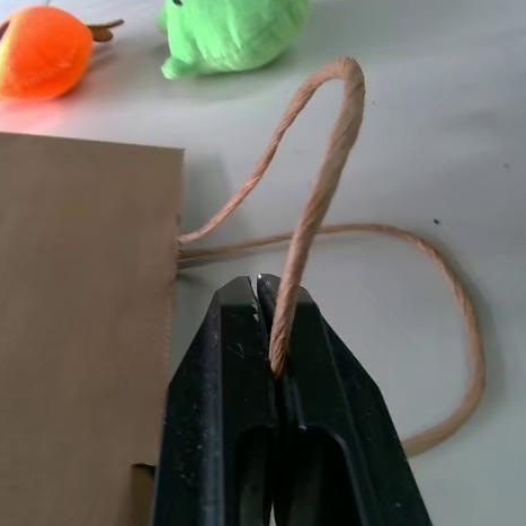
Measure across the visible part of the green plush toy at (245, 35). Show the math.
Physical size ≈ 6.9 cm
Opposite edges: (168, 35), (296, 35)
Size in pixels = 296 − 168 = 128 px
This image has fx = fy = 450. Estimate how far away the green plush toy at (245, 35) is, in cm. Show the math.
Depth = focal length × physical size ÷ size in pixels = 450 × 6.9 ÷ 128 = 24.3 cm
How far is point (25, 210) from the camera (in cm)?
18.4
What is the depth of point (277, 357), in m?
0.063
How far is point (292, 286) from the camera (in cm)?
7.4
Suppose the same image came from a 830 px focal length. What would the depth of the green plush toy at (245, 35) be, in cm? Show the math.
Depth = focal length × physical size ÷ size in pixels = 830 × 6.9 ÷ 128 = 44.7 cm
